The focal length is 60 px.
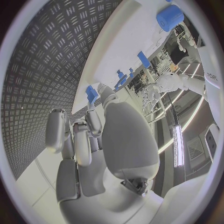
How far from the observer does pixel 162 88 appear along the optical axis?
0.291 metres

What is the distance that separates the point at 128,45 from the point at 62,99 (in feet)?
0.429

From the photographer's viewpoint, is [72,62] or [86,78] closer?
[72,62]

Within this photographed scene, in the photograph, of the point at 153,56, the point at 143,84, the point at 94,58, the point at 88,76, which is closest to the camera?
the point at 94,58

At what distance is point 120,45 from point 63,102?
125 mm

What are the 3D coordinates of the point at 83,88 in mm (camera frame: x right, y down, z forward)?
(-51, -37, 113)

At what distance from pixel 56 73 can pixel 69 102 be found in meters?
0.076

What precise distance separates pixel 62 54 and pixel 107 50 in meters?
0.051

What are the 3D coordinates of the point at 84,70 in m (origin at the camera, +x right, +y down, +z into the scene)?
(-0.037, -0.050, 0.082)

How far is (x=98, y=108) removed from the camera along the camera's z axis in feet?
3.515

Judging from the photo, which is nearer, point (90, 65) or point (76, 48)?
point (76, 48)

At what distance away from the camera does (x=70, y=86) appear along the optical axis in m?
0.089

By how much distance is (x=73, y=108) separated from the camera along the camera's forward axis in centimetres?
15.4

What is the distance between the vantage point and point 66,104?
0.388ft

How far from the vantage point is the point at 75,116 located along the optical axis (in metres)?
0.226

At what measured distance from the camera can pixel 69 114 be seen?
165mm

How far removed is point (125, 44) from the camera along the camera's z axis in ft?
0.224
